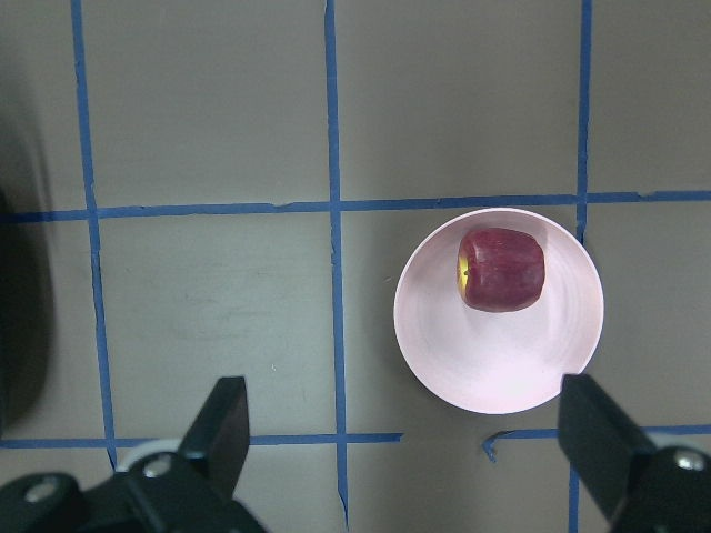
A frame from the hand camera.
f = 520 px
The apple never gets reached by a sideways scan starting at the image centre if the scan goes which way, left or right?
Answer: left
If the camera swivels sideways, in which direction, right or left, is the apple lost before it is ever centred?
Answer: left
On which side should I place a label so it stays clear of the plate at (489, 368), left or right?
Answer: left
